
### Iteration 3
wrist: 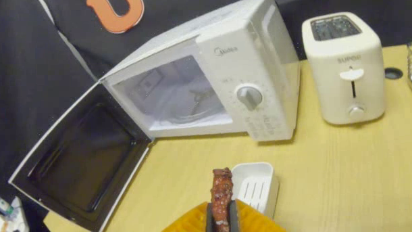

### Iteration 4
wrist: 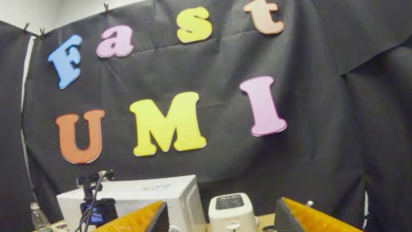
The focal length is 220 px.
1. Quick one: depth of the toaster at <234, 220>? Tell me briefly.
The depth is 51.9 centimetres.
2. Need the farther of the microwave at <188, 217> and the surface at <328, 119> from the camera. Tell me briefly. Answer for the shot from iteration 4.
The surface at <328, 119> is farther.
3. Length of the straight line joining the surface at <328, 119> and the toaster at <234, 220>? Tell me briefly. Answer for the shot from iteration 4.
approx 70.3 centimetres
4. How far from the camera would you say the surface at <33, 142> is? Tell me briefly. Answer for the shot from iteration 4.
Approximately 94.8 centimetres.
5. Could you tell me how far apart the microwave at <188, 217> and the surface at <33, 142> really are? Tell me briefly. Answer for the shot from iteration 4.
Roughly 104.2 centimetres in a straight line.
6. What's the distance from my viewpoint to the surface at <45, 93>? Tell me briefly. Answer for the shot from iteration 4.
Close to 102.8 centimetres.
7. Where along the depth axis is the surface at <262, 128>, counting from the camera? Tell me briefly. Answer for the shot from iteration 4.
Close to 96.8 centimetres.
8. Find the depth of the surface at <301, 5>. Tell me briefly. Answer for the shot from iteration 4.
I'd estimate 105.7 centimetres.
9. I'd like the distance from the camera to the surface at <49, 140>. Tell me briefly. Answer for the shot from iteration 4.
The surface at <49, 140> sits about 98.2 centimetres away.
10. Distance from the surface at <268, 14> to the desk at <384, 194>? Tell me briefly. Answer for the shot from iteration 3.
Around 39.2 centimetres.
